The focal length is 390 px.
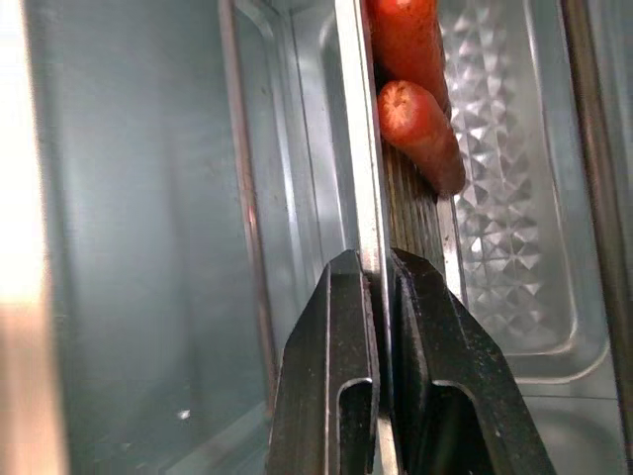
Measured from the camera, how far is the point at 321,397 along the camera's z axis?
0.056 m

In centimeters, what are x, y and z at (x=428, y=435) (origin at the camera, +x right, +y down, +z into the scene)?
(1.8, 3.1, 6.0)

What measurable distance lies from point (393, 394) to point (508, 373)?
0.020 meters

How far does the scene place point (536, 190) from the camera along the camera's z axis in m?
0.208

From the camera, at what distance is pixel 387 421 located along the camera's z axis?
7.2 centimetres

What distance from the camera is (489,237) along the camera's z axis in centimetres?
22.3

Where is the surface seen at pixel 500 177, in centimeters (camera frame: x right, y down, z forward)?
(10.7, -3.4, 21.9)

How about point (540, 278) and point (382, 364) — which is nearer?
point (382, 364)

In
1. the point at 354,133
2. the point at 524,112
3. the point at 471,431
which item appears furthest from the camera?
the point at 524,112

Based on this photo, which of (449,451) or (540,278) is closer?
(449,451)

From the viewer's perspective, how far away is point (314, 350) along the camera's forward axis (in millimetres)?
63

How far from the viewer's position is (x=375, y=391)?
0.193ft

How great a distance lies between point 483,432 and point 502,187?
7.66 inches

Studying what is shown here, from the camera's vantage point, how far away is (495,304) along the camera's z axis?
227 mm

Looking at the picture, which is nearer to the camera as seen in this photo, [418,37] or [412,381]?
[412,381]

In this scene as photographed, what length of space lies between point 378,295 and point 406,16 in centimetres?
6.0

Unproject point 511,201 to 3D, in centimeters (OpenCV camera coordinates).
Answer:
(11.2, -2.0, 21.6)

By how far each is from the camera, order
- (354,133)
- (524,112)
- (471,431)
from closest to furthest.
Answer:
(471,431) → (354,133) → (524,112)

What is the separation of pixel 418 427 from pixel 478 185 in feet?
0.635

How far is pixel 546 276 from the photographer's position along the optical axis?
8.33 inches

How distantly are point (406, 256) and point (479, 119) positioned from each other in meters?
0.178

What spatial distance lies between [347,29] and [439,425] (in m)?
0.076

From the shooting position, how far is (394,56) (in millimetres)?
91
